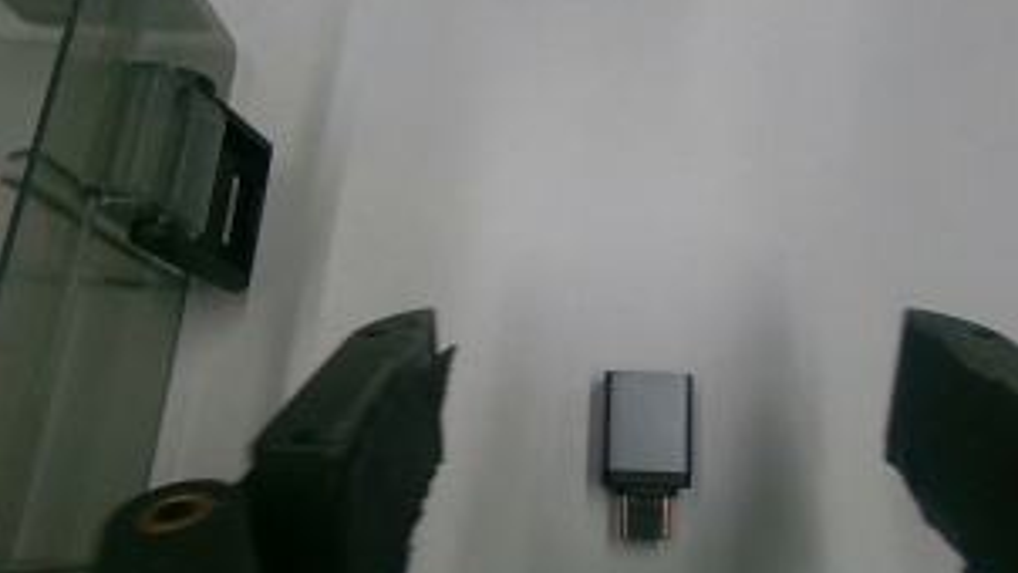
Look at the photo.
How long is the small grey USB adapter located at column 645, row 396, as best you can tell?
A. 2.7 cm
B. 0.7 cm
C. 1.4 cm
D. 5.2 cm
A. 2.7 cm
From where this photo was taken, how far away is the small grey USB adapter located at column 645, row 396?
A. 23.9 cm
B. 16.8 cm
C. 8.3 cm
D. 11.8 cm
D. 11.8 cm
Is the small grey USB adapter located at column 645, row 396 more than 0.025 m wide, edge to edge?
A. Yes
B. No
B. No
